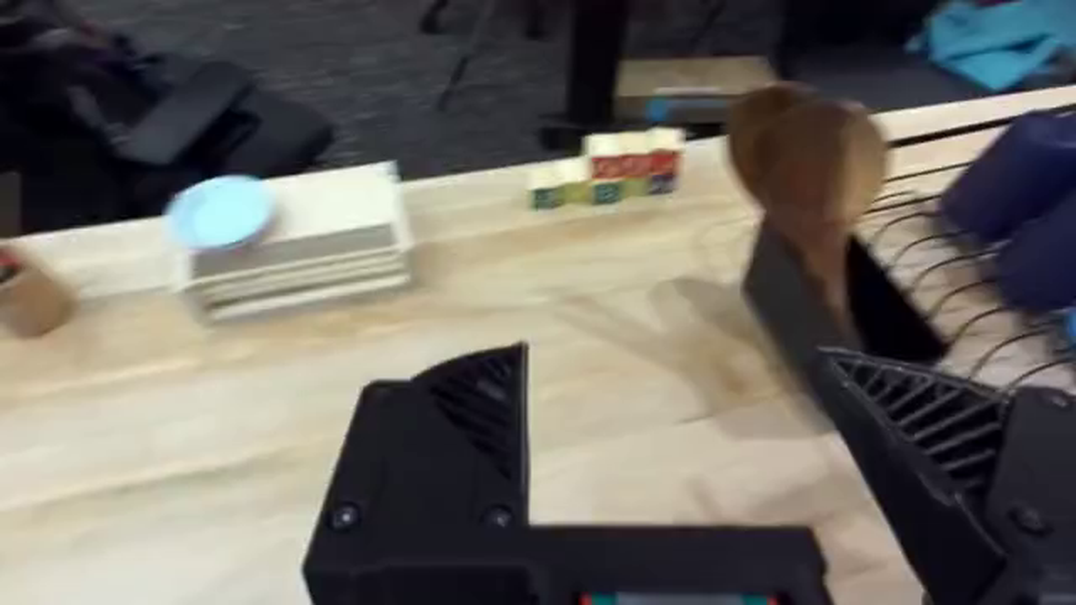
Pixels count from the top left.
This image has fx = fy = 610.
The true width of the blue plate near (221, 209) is 8.4 centimetres.
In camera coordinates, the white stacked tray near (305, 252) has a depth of 51.8 centimetres.
